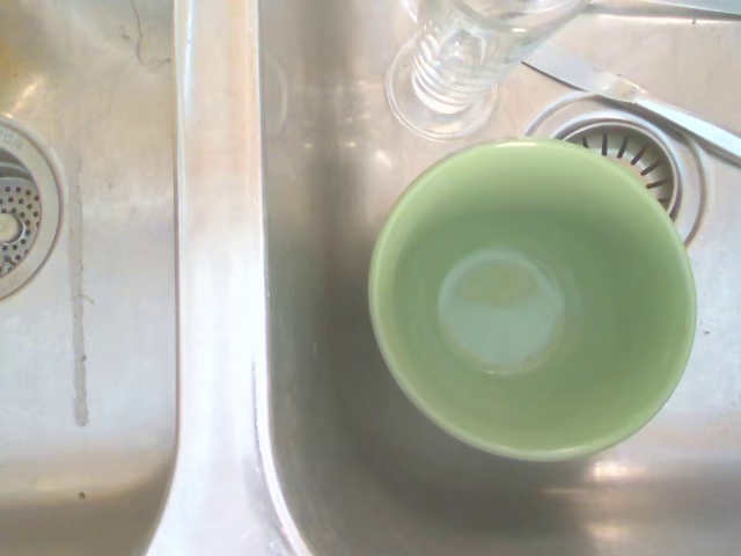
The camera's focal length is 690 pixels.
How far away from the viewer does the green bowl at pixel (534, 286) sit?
Roughly 16.1 in
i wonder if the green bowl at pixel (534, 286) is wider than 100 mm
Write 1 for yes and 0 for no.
1
